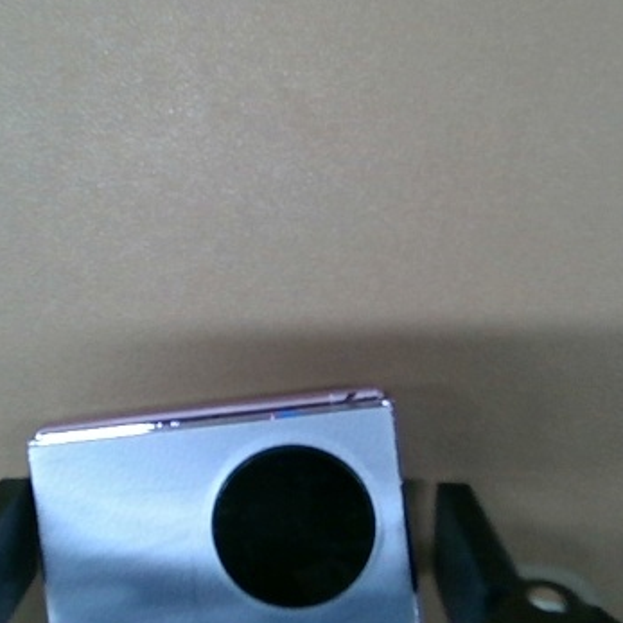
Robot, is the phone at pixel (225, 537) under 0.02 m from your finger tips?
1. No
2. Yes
1
